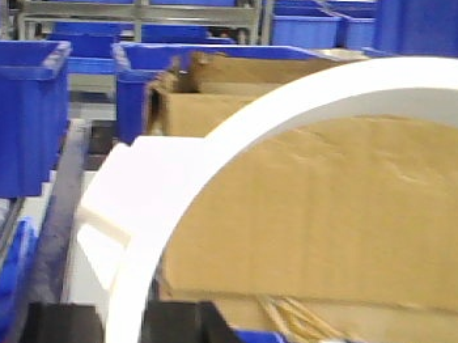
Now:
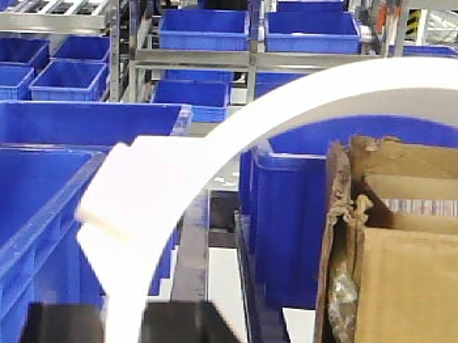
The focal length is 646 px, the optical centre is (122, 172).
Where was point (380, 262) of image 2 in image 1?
[180, 117]
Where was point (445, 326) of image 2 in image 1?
hidden
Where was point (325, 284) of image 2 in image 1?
hidden
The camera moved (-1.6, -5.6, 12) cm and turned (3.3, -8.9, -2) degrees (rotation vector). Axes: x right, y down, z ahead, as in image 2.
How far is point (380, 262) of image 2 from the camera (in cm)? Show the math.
In image 1: (180, 117)
Lens distortion: small
With the camera's turn undone = (180, 117) rotated by (-3.3, 8.9, 2) degrees = (284, 157)
Parallax in y = 157 − 262 = -105 px
Pixels from centre = 157 − 172 = -15 px
Depth = (focal length × move down − pixels from centre × move ahead) / parallax = (646 × (-5.6) − (-15) × 12) / (-105) = (-3617.6 − (-180)) / (-105) = -3437.6 / (-105) = 32.7 cm
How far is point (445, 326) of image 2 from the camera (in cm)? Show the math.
In image 1: hidden, so can't triangulate
Depth by eye ≈ 32.9 cm
